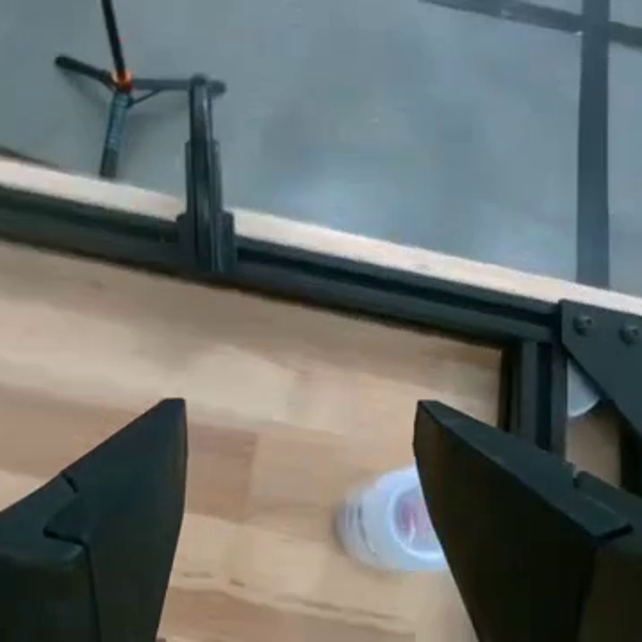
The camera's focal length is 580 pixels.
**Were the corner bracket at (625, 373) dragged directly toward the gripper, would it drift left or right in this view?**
left

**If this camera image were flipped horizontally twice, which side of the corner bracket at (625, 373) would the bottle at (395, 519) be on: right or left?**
left

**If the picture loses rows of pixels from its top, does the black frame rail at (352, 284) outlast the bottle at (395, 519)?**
no

